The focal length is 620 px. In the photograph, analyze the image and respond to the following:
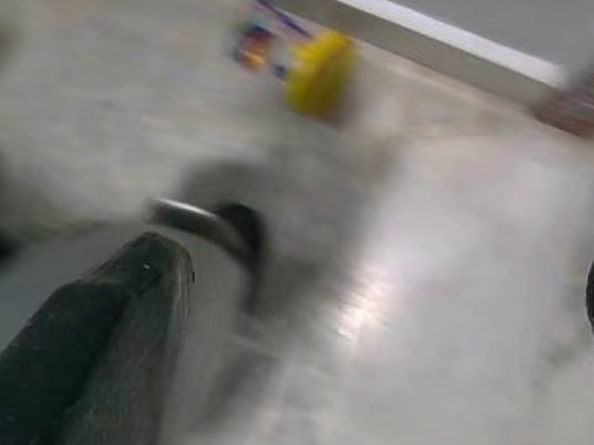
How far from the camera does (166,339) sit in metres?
0.09

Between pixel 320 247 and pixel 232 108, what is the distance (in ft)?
0.55

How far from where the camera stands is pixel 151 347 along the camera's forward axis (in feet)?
0.28

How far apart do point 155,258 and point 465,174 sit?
563mm

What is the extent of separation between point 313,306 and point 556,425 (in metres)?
0.28

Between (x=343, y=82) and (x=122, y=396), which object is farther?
(x=343, y=82)

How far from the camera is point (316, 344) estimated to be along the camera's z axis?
63.2 cm

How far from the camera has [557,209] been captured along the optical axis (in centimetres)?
61.2

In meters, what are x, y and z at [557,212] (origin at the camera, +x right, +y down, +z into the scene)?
(0.262, -0.010, 0.612)

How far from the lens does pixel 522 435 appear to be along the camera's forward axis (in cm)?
61.7

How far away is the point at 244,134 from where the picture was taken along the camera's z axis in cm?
63.5

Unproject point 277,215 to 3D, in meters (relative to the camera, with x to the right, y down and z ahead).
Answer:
(-0.020, -0.007, 0.635)

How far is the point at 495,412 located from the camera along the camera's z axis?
61.9 centimetres

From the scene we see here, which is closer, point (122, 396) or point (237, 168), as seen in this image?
point (122, 396)

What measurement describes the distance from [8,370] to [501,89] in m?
0.60

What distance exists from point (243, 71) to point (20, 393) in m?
0.59

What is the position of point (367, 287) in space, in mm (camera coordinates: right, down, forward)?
(71, 66, 628)

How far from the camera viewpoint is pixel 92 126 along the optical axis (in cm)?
65.2

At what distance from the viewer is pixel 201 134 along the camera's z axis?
0.64 m

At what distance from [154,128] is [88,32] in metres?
0.12
